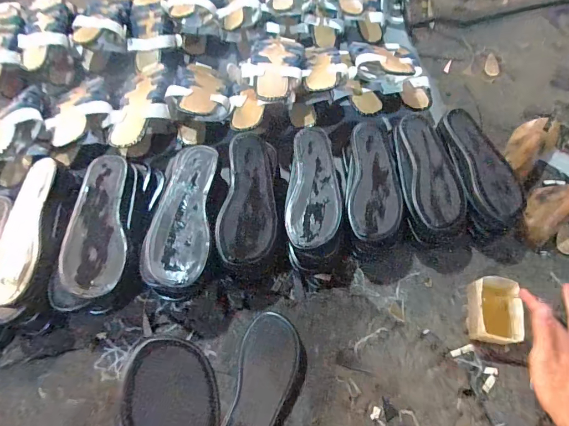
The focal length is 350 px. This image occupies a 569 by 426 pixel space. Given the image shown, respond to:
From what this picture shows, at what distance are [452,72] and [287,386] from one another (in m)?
0.791

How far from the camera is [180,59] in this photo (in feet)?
2.686

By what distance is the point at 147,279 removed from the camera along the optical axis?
20.99 inches

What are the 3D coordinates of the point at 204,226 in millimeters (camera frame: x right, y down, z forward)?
(-117, 20, 536)

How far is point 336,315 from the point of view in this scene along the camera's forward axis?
0.574 metres

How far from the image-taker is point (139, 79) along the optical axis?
0.721 m

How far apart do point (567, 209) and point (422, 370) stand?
40.3 cm

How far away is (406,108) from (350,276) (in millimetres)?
377

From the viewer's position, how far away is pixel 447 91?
809 mm

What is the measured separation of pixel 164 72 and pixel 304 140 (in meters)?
0.330

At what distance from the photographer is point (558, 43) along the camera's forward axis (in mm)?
846

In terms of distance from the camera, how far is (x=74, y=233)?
54.1 centimetres

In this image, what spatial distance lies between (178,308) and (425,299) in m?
0.418

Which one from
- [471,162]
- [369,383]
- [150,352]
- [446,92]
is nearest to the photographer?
[150,352]

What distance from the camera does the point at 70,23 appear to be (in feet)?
2.617

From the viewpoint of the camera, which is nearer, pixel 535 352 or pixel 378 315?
pixel 535 352

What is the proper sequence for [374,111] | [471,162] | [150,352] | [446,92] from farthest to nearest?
[446,92], [374,111], [471,162], [150,352]

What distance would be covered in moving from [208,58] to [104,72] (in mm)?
232

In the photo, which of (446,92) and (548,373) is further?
(446,92)

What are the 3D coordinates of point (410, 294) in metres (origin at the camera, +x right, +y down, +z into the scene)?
(0.224, 0.145, 0.598)

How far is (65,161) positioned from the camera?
69.7cm

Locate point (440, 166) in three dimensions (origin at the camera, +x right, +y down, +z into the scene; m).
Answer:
(0.276, -0.083, 0.592)
